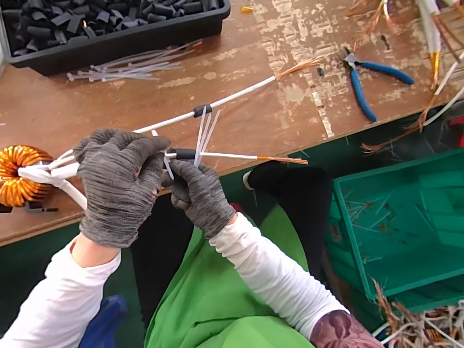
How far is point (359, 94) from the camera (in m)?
0.427
